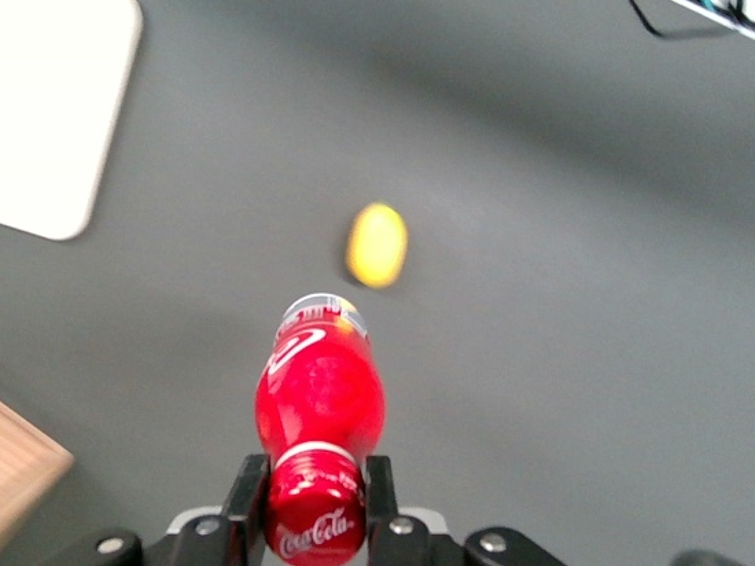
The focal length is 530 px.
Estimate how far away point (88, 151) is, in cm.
54.6
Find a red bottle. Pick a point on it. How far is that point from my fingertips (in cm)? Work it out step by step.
Where the fingertips would meet: at (310, 485), depth ≈ 15.5 cm
Red bottle: at (320, 392), depth ≈ 17.1 cm
Ahead = object depth - fingertip depth = 17.1 - 15.5 = 1.6 cm
Right of the fingertips ≈ 0.2 cm
Down from the fingertips ≈ -2.5 cm
Straight-line distance = sqrt(ahead^2 + right^2 + down^2) = sqrt(1.6^2 + 0.2^2 + (-2.5)^2) = 3.0 cm
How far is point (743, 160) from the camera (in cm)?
60.6
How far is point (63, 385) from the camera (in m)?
0.570
